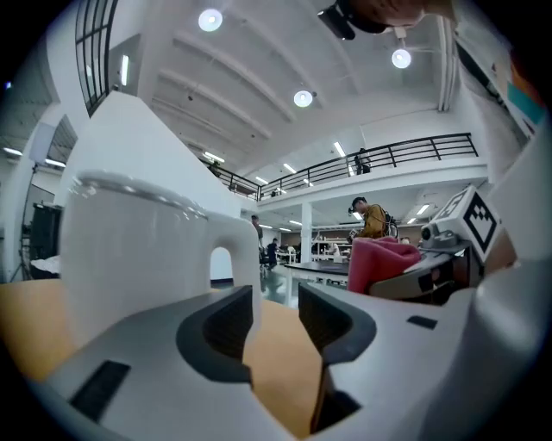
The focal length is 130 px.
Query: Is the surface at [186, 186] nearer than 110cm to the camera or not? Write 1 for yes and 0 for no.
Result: 0
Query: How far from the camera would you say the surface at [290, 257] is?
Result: 807.8cm.
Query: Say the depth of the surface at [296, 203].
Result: 470.2cm.
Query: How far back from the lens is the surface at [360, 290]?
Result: 11.8cm.
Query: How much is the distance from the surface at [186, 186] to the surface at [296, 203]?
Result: 350.9cm.
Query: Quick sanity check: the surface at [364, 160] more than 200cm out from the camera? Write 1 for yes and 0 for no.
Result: 1
